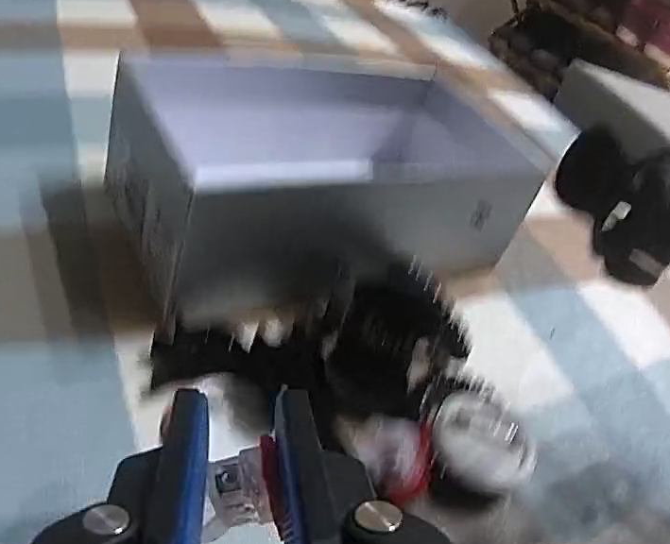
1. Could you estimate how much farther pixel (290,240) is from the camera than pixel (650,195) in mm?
56 millimeters
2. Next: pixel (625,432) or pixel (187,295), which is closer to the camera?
Pixel (187,295)
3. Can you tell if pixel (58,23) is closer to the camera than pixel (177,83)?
Nope
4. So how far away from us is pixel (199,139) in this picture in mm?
271 millimeters
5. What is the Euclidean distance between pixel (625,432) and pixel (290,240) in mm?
185 millimeters
